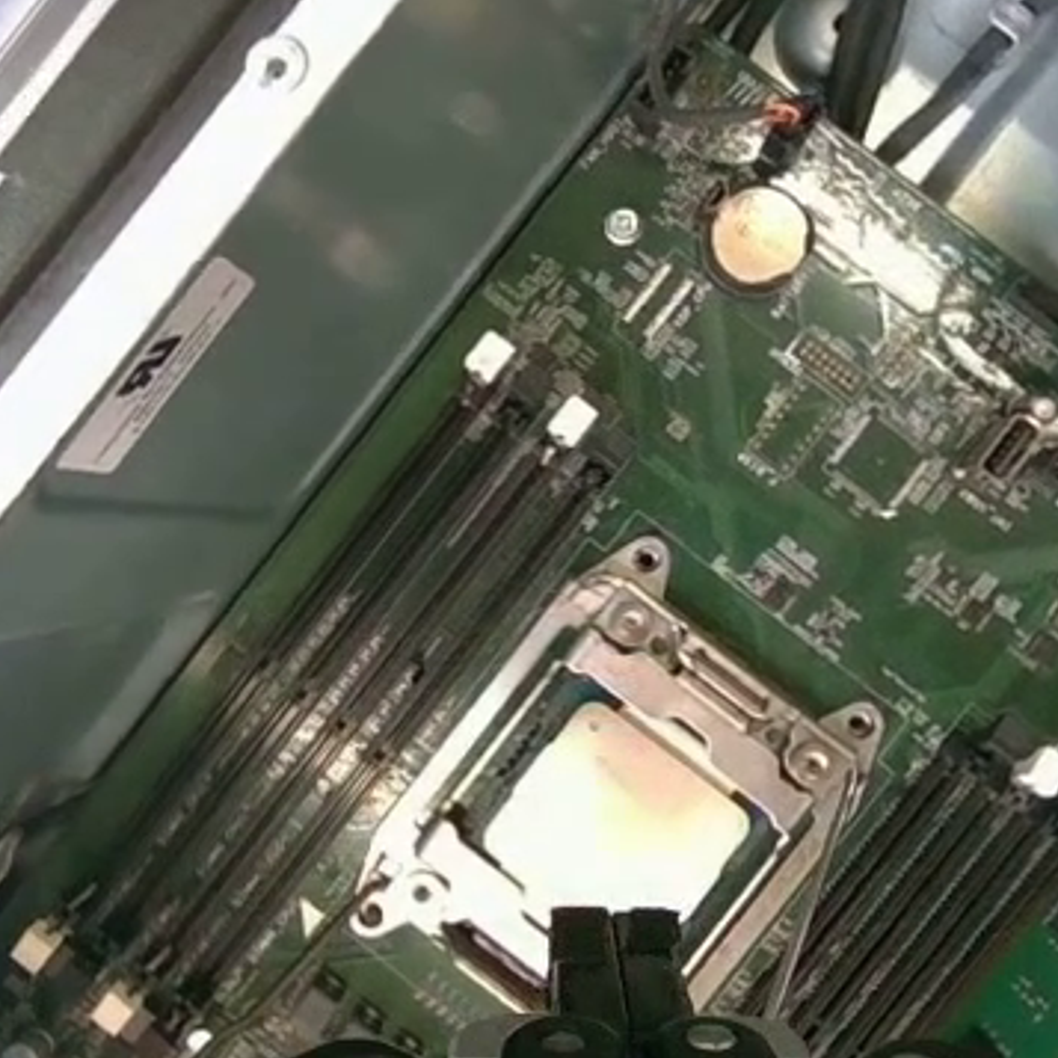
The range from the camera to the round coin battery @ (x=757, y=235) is 23.9 cm.
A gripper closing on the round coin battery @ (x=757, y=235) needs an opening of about 2.3 cm.
